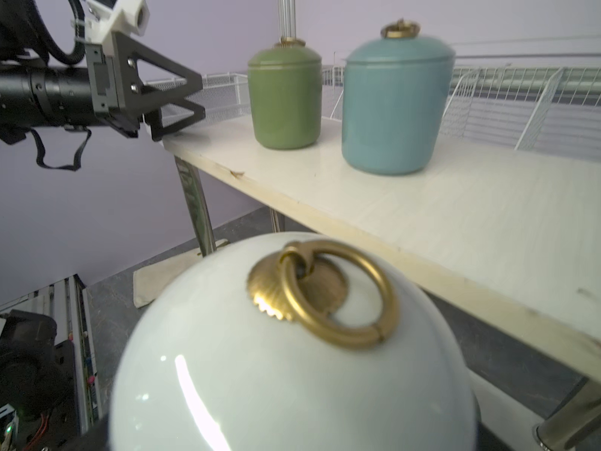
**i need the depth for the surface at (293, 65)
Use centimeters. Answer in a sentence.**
The z-distance from the camera to the surface at (293, 65) is 22 cm.

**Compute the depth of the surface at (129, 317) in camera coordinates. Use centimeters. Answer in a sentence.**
The distance between the lens and the surface at (129, 317) is 52 cm.

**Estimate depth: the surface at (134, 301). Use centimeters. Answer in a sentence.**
The z-distance from the camera to the surface at (134, 301) is 54 cm.

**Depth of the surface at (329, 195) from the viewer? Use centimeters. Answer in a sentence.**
The camera sees the surface at (329, 195) at a depth of 18 cm.

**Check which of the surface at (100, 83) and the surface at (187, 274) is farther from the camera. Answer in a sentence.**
Of the surface at (100, 83) and the surface at (187, 274), the more remote from the camera is the surface at (100, 83).

